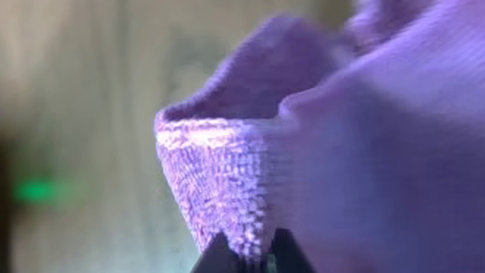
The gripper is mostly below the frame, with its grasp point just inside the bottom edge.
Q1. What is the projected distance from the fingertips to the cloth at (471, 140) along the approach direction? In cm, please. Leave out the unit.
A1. 3.2

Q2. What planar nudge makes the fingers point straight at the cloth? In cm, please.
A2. 5.7 right, 1.0 up

